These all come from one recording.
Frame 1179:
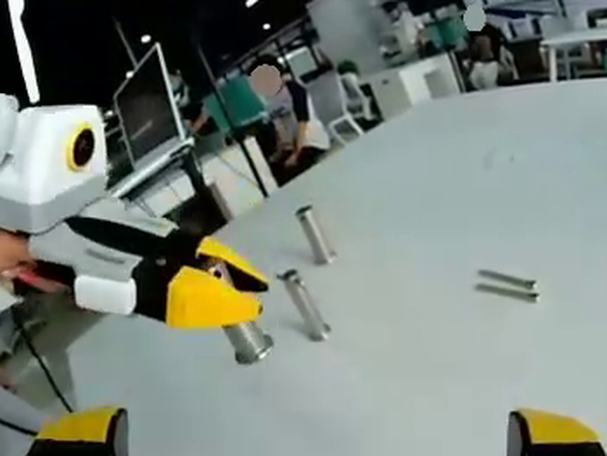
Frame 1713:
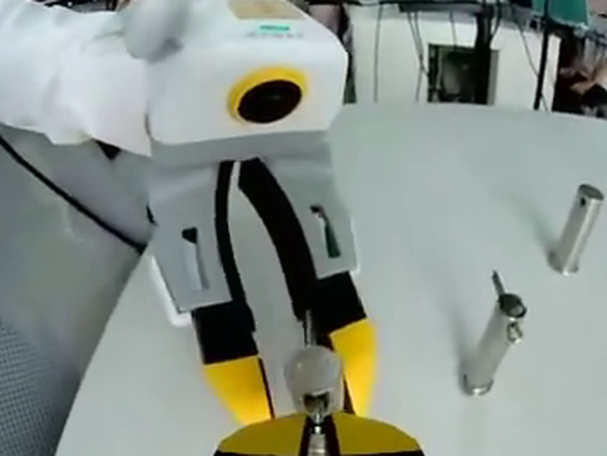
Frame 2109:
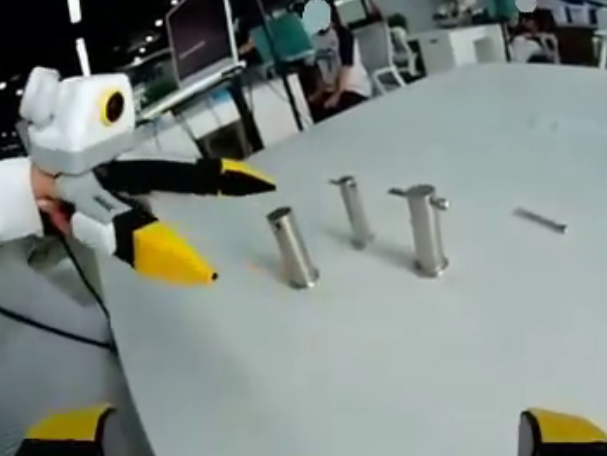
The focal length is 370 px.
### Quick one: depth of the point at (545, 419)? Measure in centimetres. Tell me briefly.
Roughly 7.7 cm.

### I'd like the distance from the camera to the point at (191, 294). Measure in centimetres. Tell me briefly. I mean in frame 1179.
Roughly 17.5 cm.

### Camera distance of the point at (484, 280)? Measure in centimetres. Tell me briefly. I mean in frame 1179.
Estimated at 26.7 cm.

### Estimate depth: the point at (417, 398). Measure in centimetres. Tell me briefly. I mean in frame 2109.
17.4 cm or so.

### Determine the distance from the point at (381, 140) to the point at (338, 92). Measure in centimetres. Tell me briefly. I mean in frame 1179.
221.6 cm

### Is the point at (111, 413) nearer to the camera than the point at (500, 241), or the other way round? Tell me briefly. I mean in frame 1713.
Looks like the point at (111, 413).

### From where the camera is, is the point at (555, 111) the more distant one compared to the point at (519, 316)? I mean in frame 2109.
Yep

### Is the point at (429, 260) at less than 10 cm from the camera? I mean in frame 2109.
Nope

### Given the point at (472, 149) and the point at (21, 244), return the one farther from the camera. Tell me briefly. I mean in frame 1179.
The point at (472, 149), by depth.

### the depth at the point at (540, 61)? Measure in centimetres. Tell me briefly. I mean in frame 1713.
Roughly 140.1 cm from the viewpoint.

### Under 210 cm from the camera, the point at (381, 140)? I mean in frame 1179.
Yep

